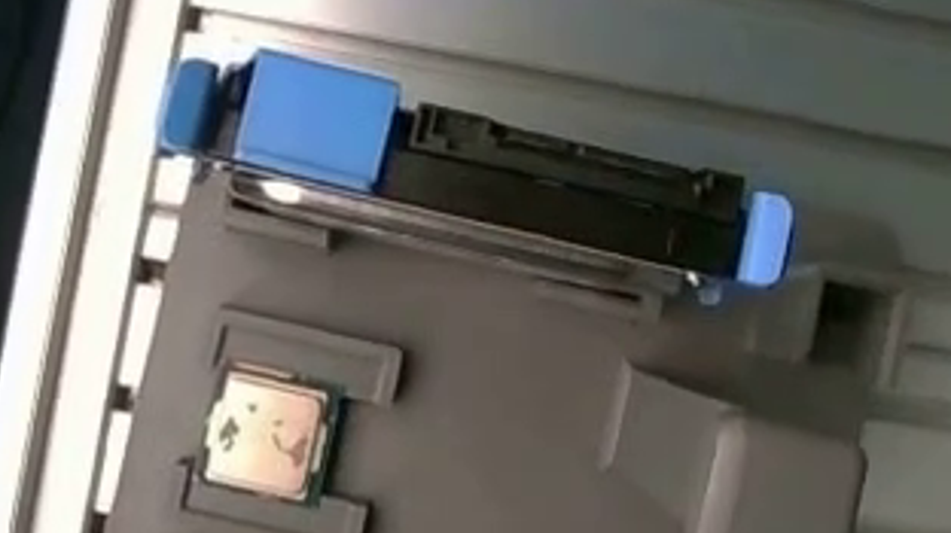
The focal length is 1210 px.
Jaw opening for the processor chip?
(1) 0.04 m
(2) 0.06 m
(3) 0.02 m
=> 1
